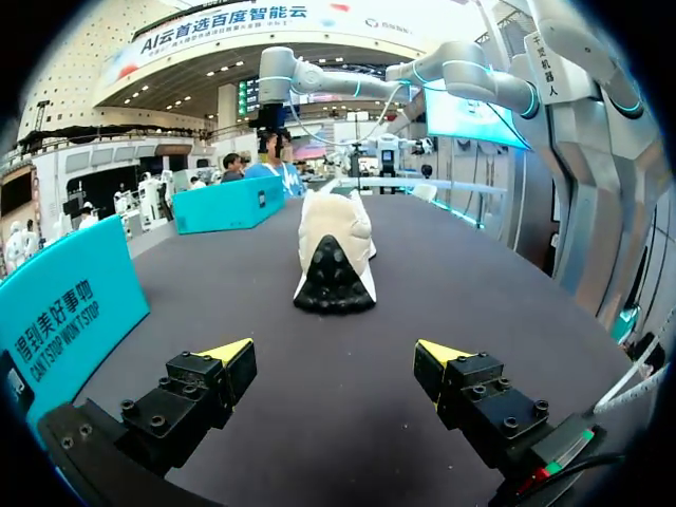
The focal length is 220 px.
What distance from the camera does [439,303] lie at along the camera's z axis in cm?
24.3

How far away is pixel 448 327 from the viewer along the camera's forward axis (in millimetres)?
202

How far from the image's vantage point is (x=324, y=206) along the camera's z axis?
0.700 feet

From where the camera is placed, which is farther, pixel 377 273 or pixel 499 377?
pixel 377 273

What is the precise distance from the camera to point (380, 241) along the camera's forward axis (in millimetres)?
455

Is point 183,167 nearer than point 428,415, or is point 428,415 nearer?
point 428,415

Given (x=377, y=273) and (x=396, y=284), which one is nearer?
(x=396, y=284)

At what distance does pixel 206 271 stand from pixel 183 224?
15.76 inches

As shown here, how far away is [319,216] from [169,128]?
8112 millimetres

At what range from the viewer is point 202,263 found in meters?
0.385

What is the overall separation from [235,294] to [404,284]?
9.04 inches

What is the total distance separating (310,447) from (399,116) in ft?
23.459

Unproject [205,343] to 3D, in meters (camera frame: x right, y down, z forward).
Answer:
(-0.134, 0.087, 0.189)

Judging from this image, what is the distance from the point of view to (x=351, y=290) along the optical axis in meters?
0.226

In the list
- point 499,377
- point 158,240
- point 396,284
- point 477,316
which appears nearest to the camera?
point 499,377

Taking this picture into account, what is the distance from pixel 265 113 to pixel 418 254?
57.6 cm

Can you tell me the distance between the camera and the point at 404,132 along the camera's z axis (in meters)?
5.923

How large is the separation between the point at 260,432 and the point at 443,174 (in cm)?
557.8

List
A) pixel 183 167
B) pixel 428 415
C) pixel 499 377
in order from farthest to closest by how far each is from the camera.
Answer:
pixel 183 167 → pixel 428 415 → pixel 499 377

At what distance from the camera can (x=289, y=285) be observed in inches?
11.83

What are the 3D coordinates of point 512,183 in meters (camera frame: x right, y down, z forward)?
(1.521, -0.651, 1.392)

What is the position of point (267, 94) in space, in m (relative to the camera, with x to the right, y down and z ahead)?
(-0.196, -0.474, 0.494)

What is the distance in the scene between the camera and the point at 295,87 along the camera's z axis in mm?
529
